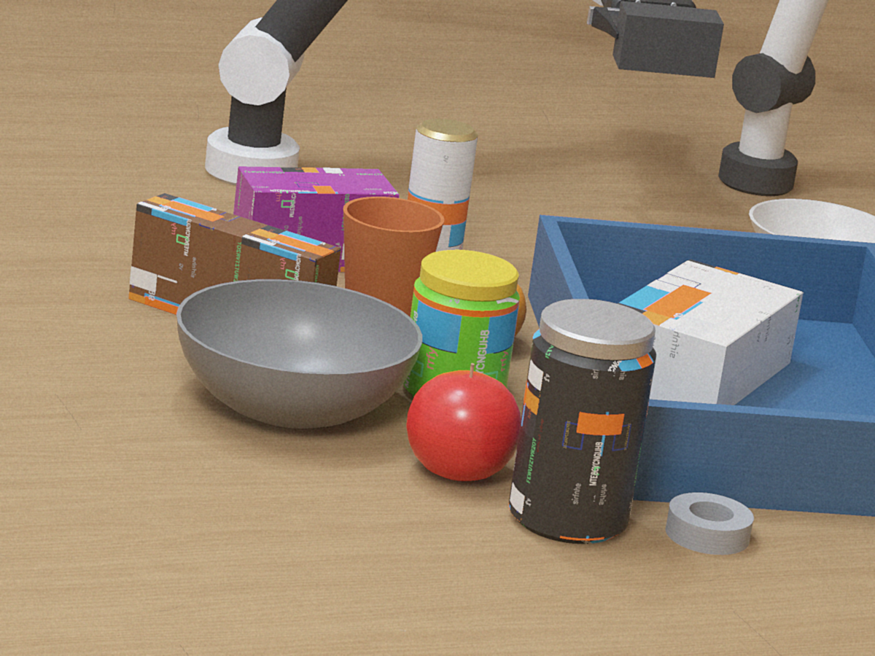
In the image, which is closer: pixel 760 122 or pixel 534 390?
pixel 534 390

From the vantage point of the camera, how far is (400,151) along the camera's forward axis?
2582 mm

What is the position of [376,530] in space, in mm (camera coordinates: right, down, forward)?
(-42, 139, 1785)

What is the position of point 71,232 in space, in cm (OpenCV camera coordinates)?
(-31.8, -8.3, 225.4)

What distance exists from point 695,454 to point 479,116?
3.019 ft

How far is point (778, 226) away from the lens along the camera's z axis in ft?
8.027

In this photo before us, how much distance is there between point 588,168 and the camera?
8.552 feet

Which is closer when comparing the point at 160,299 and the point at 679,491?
the point at 679,491

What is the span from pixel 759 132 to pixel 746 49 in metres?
0.559

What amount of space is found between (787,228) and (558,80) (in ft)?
1.698

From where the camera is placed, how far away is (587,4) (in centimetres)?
323.3

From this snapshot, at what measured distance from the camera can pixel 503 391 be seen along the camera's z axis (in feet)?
6.098

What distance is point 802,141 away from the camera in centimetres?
278.9

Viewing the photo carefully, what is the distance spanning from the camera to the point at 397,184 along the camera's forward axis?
248.7 centimetres

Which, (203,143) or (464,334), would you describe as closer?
(464,334)

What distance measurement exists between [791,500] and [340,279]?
0.506 metres

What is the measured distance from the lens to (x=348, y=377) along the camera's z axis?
1865 mm
